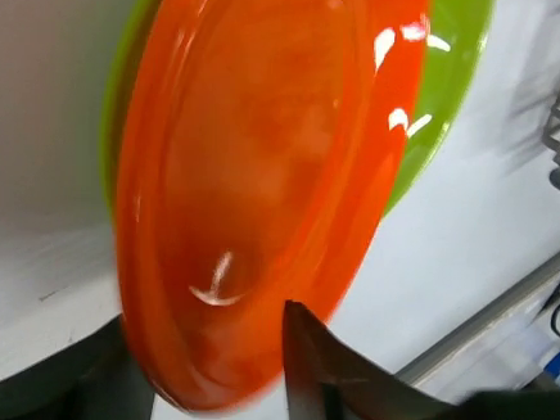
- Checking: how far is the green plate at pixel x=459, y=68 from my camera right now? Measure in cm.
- It's roughly 20 cm from the lens.
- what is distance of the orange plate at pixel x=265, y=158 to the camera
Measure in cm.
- 15 cm or so.
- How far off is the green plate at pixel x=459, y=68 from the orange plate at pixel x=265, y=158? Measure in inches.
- Around 4 in, point to point.
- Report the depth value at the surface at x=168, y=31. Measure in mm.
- The depth is 96 mm.
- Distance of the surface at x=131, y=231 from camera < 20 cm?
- Yes.
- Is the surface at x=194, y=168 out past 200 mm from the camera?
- No.
